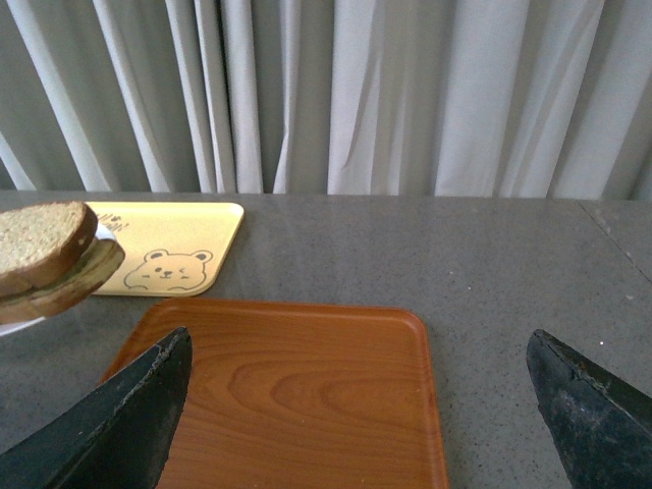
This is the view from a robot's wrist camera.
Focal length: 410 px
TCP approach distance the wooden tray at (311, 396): 17.5 cm
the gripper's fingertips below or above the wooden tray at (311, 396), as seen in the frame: above
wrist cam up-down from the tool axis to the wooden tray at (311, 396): down: 23.0 cm
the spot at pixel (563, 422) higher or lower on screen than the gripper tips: lower
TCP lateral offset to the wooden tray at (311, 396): left: 2.2 cm
